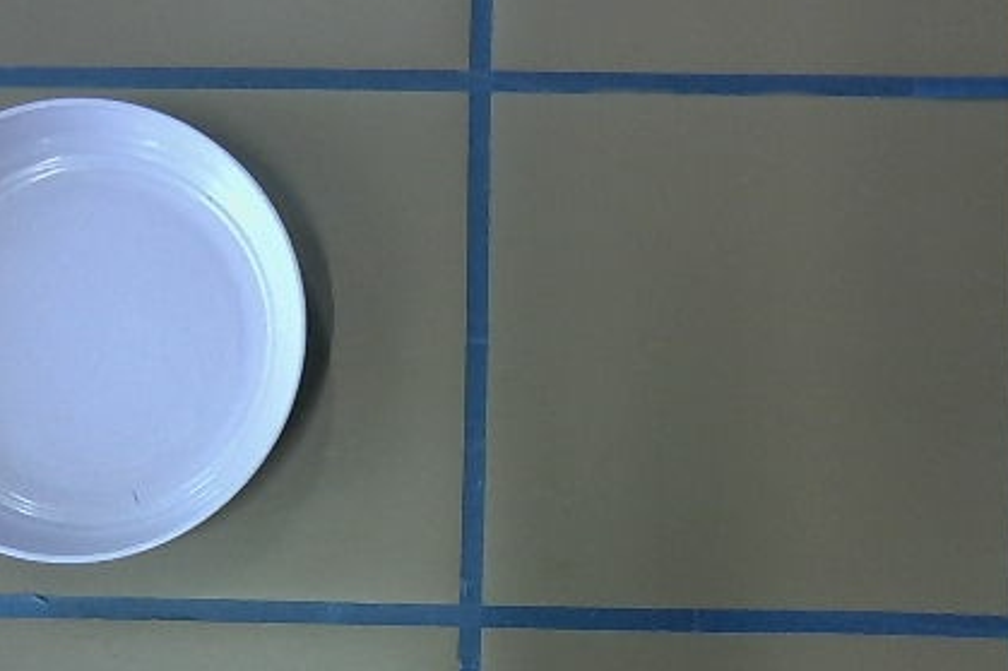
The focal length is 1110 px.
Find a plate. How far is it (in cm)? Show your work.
Pixel: (70, 333)
Opposite edges: (73, 99), (73, 561)
Span in pixels = 561 - 99 = 462 px
Actual span: about 19.7 cm
Distance = focal length * actual span / span in pixels = 1110 * 19.7 / 462 = 47.3 cm
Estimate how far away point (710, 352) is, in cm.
48.7
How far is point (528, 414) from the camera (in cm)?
48.7
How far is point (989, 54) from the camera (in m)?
0.49
